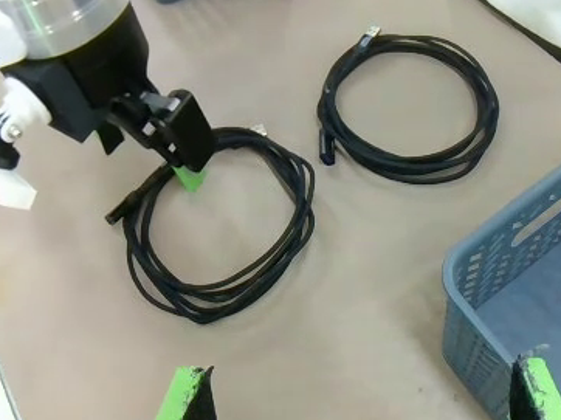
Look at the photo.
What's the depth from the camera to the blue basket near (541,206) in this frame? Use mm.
About 321 mm.
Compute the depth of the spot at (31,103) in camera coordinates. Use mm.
About 314 mm.
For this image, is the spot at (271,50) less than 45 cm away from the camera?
No.
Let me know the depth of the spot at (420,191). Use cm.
About 45.5 cm.
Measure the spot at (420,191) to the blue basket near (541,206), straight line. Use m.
About 0.142 m.
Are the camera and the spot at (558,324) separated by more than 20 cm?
Yes.
